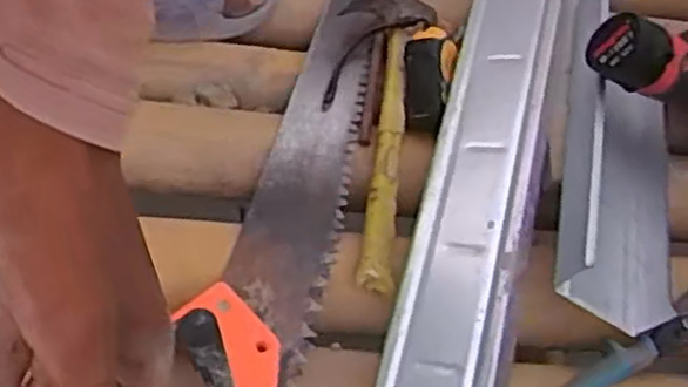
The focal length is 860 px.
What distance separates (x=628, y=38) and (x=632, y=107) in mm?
87

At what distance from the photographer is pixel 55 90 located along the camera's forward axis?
0.287m

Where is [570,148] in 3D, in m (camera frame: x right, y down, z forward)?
(0.170, -0.034, 0.646)

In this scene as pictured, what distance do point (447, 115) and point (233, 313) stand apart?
22.5 centimetres

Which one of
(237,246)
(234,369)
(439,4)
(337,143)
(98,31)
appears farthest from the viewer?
(439,4)

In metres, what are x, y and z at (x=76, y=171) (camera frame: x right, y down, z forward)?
(-0.091, -0.007, 0.289)

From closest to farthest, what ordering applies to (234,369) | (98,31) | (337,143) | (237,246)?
(98,31), (234,369), (237,246), (337,143)

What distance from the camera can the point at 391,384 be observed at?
543 mm

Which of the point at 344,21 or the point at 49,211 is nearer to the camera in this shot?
the point at 49,211

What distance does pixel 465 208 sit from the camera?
0.614m

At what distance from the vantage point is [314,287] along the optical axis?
1.969 ft

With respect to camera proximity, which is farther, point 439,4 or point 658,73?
point 439,4

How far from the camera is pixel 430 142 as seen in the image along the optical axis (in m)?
0.653

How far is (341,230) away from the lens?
63.5cm

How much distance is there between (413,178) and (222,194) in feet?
0.488

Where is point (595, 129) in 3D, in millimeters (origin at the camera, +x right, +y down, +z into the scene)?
(186, -47, 636)

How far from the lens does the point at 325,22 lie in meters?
0.731

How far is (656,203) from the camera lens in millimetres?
644

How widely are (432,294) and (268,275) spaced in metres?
0.115

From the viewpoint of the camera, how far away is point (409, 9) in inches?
28.08

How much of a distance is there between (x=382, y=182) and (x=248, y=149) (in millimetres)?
116

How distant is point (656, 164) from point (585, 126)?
7.0 cm

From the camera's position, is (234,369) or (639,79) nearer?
(234,369)
